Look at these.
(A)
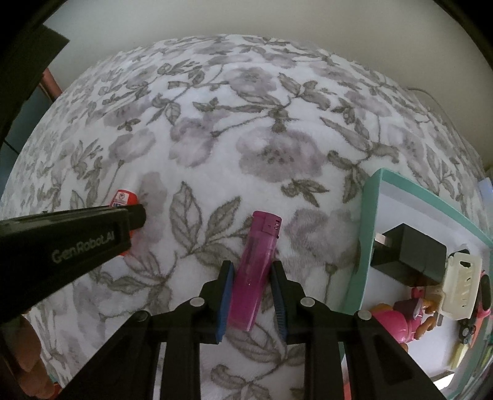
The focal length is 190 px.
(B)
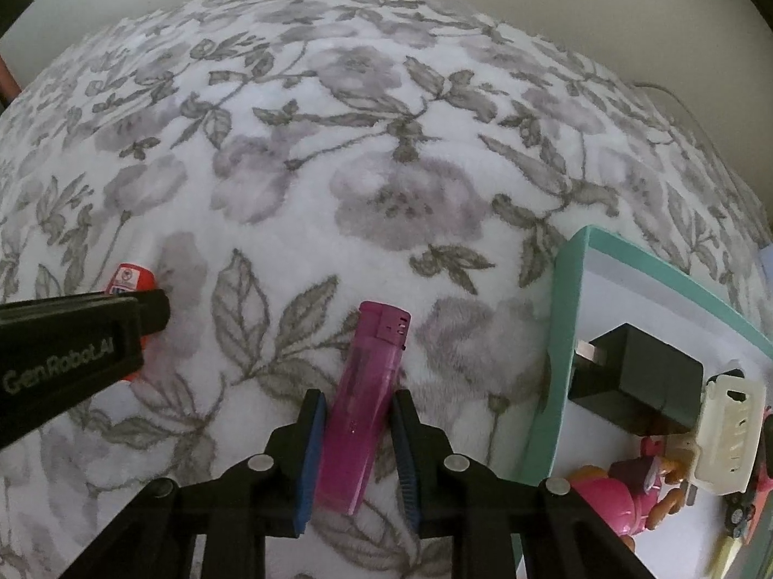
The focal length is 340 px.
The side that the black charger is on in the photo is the right.
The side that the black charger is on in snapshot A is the right.
